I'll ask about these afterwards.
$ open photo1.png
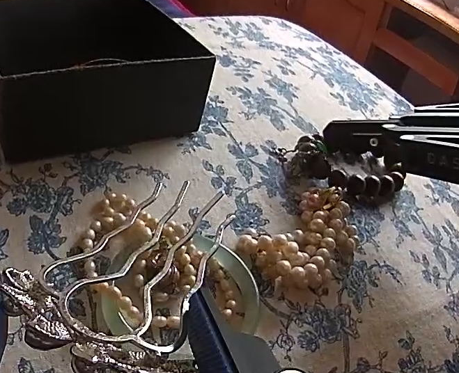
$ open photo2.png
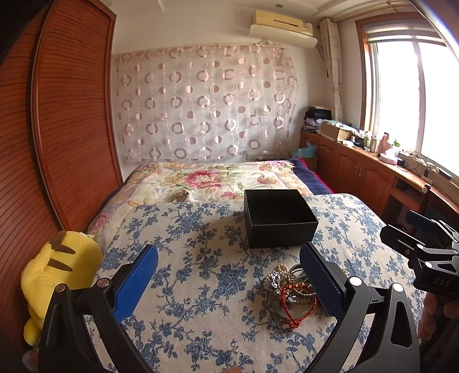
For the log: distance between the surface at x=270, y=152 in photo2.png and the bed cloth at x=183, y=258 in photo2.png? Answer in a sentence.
The bed cloth at x=183, y=258 in photo2.png lies at a distance from the surface at x=270, y=152 in photo2.png of about 84.1 inches.
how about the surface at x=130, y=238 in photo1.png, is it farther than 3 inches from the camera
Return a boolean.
True
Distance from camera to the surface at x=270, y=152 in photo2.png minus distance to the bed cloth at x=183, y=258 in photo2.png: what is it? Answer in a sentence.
From the viewpoint, the surface at x=270, y=152 in photo2.png is farther than the bed cloth at x=183, y=258 in photo2.png by approximately 75.9 inches.
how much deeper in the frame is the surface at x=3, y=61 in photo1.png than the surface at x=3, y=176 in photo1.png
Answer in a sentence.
Taking the surface at x=3, y=176 in photo1.png as the reference, the surface at x=3, y=61 in photo1.png is farther away by 2.6 inches.
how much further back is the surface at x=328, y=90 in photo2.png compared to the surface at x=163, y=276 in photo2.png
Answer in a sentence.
Relative to the camera, the surface at x=328, y=90 in photo2.png is deeper than the surface at x=163, y=276 in photo2.png by 61.1 inches.
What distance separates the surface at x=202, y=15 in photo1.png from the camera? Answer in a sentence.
The depth of the surface at x=202, y=15 in photo1.png is 72.4 inches.
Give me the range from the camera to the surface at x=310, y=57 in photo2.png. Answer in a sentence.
By my estimate, the surface at x=310, y=57 in photo2.png is 65.0 inches from the camera.
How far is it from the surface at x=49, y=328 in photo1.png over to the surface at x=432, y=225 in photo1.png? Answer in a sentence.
The surface at x=432, y=225 in photo1.png lies at a distance from the surface at x=49, y=328 in photo1.png of about 10.6 inches.
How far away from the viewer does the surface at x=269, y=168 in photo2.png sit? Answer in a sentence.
In camera coordinates, the surface at x=269, y=168 in photo2.png has a depth of 56.4 inches.
